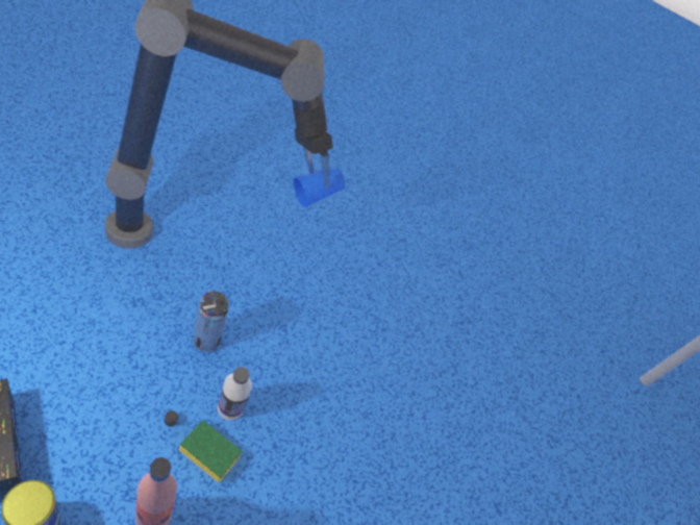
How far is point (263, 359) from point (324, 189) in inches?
15.80

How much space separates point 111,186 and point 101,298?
0.808ft

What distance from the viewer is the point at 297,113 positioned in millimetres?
1121

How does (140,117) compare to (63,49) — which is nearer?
(140,117)

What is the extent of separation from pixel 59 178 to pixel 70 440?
0.702 m

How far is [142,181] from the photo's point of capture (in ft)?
3.793

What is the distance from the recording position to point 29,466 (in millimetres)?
940

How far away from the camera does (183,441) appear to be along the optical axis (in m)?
1.023

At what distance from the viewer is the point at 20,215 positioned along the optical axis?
1267 mm

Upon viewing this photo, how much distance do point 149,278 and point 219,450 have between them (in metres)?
0.451

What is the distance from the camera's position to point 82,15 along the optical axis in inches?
73.65

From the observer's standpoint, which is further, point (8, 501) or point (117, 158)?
point (117, 158)

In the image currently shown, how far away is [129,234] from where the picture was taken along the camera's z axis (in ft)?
4.217

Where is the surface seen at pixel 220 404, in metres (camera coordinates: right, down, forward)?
(-0.259, 0.282, 1.089)

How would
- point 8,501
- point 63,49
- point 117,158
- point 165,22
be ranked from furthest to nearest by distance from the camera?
point 63,49 > point 117,158 > point 165,22 > point 8,501

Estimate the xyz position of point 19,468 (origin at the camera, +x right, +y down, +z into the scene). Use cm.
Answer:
(-55.8, 34.7, 90.3)

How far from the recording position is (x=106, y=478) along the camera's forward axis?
3.175 feet
